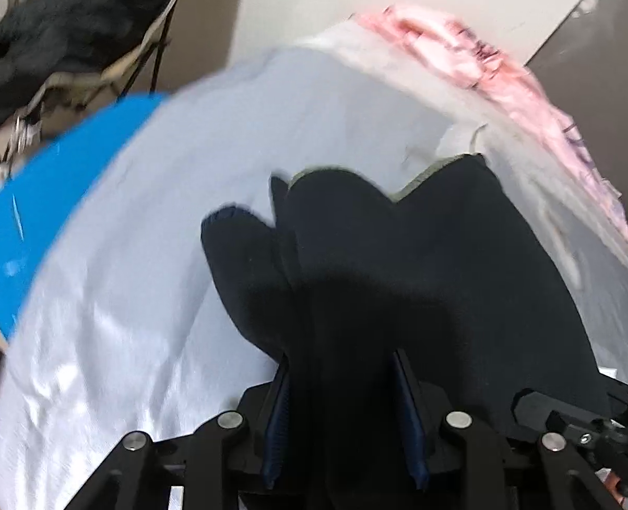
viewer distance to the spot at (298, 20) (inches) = 29
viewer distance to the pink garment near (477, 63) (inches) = 22
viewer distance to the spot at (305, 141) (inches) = 11
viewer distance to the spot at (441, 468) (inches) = 2
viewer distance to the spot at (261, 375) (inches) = 7
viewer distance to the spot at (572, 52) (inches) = 20
